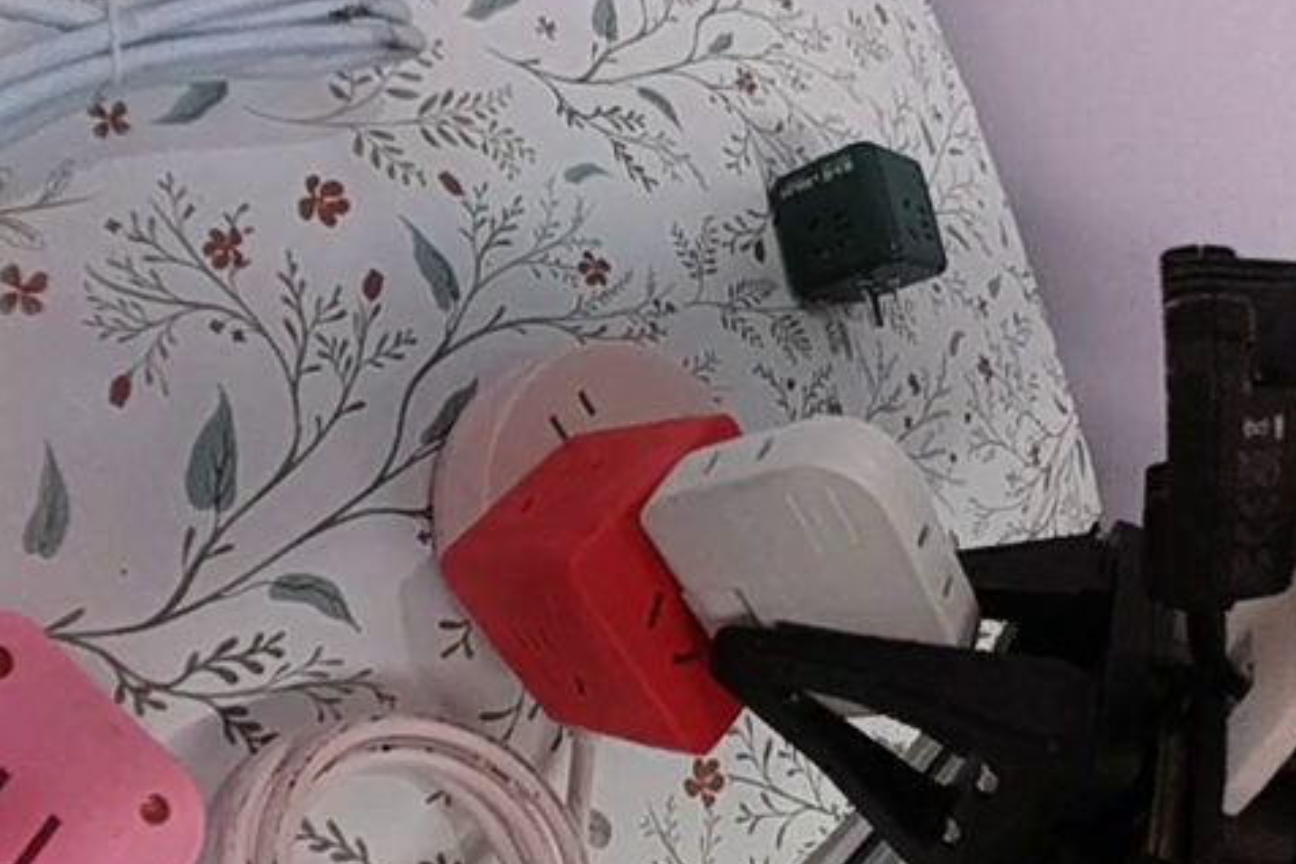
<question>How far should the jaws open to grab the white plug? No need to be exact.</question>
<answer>0.04 metres</answer>
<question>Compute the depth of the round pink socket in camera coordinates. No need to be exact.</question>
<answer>0.25 metres</answer>
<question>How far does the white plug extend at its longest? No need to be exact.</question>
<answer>0.06 metres</answer>
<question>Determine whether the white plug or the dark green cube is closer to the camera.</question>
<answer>the white plug</answer>
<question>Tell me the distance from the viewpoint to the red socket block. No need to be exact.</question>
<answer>0.19 metres</answer>
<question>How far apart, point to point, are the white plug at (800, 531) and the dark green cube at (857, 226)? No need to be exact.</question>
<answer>0.25 metres</answer>
